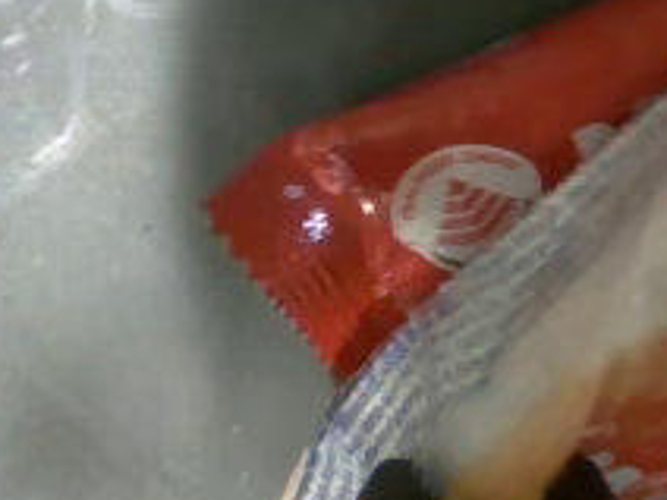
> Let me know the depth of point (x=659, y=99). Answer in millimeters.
83
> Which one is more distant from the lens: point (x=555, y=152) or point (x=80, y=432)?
point (x=80, y=432)
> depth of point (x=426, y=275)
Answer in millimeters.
90
